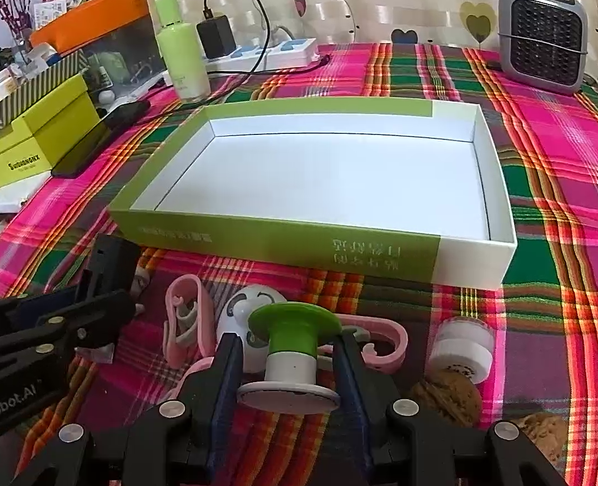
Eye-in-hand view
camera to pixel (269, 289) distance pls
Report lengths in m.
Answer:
0.160 metres
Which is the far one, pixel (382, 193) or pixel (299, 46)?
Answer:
pixel (299, 46)
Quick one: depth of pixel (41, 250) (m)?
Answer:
0.256 metres
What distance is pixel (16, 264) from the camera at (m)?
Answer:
0.252 metres
